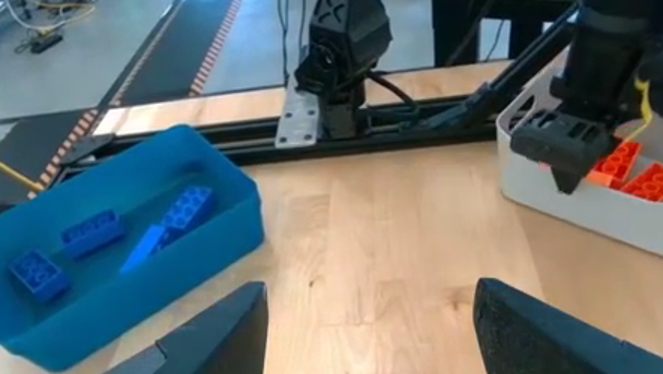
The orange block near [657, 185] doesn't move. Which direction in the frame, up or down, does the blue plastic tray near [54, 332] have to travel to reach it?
up
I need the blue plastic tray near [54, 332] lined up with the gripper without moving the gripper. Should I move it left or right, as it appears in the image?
right
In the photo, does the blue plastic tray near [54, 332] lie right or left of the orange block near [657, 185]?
left
